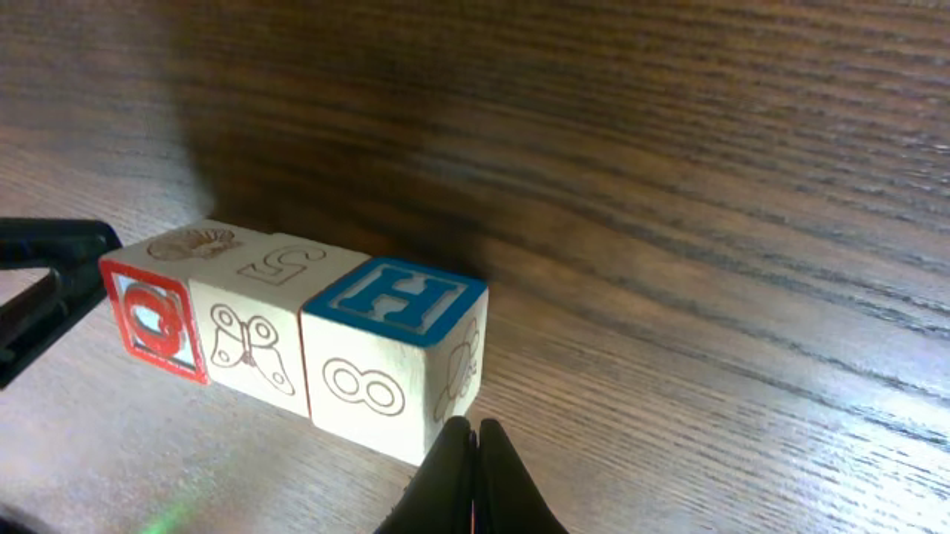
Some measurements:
Side of the blue-topped block with respect to the end effector: left or right?

left

What's the z-distance of the blue-topped block from the camera (millimetres)? Digits only.

102

